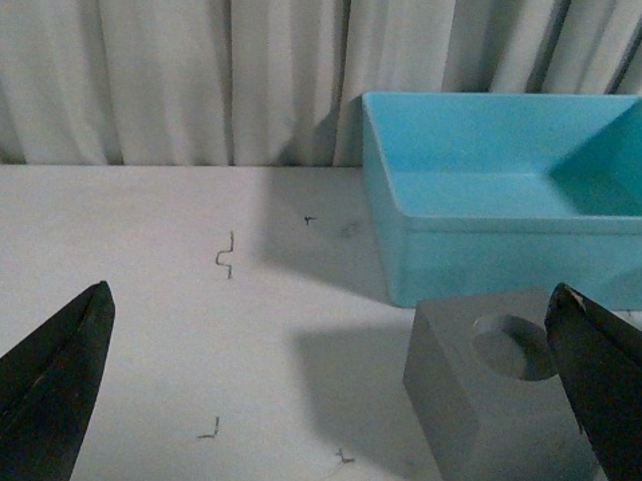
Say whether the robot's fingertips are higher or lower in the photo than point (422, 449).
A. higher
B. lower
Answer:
A
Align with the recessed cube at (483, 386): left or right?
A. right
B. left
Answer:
A
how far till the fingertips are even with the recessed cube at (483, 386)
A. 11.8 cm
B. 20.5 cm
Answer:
A
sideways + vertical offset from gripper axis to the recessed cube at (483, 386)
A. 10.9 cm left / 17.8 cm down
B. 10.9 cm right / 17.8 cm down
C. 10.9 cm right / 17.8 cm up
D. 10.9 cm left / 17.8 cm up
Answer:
B
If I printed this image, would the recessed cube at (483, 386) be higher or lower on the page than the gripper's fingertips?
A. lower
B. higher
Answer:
A
